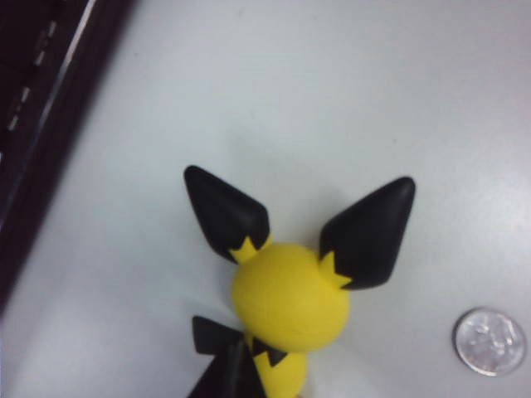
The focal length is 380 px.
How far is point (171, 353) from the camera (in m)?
0.12
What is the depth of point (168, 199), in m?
0.13
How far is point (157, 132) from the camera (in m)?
0.13
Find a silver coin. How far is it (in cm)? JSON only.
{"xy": [489, 340], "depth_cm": 10.2}
